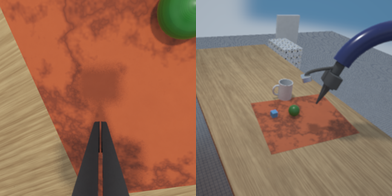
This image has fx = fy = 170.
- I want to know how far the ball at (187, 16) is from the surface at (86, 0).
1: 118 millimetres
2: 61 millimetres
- 1
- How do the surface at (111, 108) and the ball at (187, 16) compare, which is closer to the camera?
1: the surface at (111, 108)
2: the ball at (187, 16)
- 2
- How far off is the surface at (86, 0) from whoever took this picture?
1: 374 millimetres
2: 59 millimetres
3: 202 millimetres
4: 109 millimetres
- 3
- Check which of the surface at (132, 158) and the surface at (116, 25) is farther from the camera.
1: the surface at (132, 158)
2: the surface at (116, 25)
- 1
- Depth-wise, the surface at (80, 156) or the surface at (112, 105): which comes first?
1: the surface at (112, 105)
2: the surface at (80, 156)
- 1
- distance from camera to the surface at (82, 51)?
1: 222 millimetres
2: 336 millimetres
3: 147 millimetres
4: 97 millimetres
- 1
